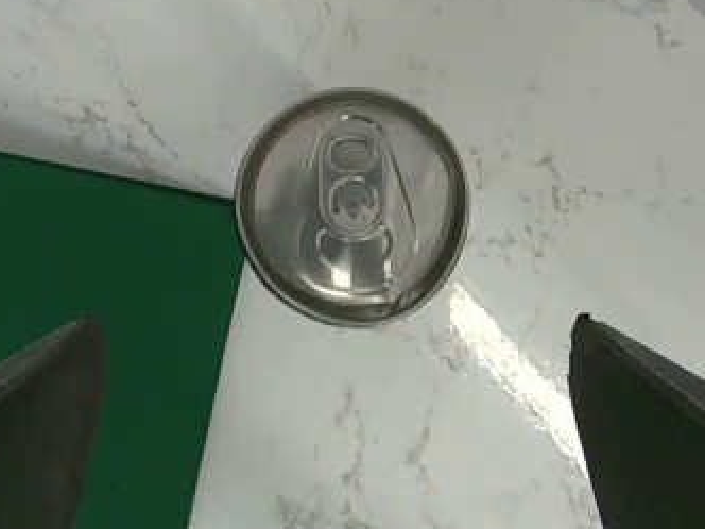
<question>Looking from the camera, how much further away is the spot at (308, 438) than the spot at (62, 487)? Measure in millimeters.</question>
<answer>About 210 millimetres further away.</answer>
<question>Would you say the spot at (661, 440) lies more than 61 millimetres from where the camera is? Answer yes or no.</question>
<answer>yes</answer>
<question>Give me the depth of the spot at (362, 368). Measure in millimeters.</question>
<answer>The depth is 337 millimetres.</answer>
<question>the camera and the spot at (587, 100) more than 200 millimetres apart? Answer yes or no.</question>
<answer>yes</answer>
